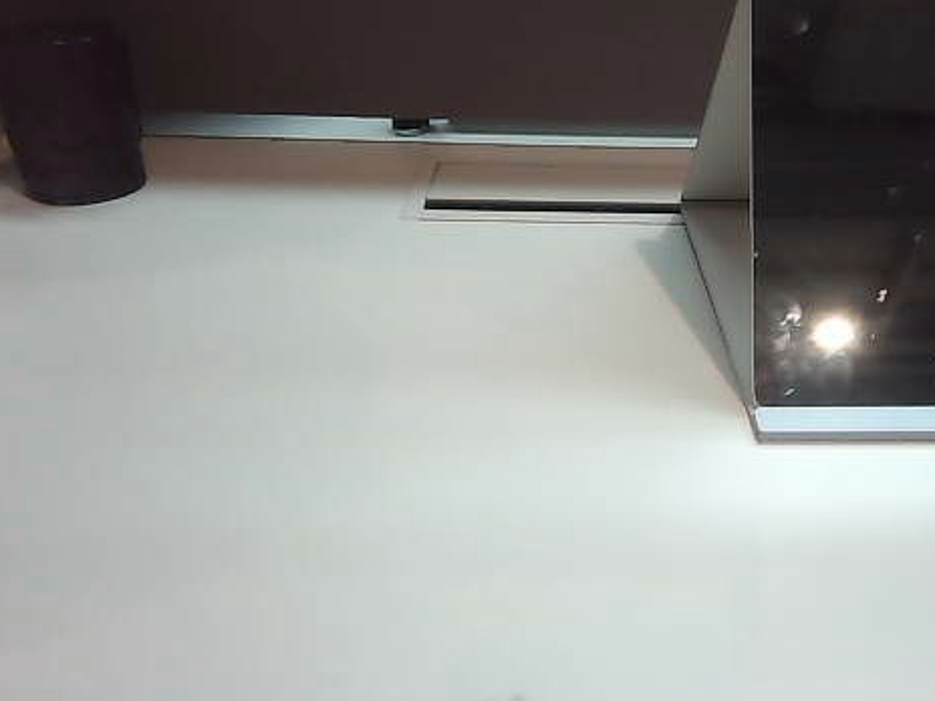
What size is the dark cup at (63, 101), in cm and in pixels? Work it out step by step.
Actual size ≈ 10.0 cm
Endpoints: (50, 24), (81, 205)
Apparent size = √((81 − 50)² + (205 − 24)²) = 184 px
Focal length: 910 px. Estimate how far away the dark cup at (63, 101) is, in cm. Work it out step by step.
Distance = focal length × actual size / apparent size = 910 × 10.0 / 184 = 49.5 cm
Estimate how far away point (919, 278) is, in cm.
39.1
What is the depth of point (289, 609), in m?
0.281
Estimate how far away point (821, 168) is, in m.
0.389
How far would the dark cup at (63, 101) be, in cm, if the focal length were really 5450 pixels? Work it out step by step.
Distance = focal length × actual size / apparent size = 5450 × 10.0 / 184 = 296.2 cm
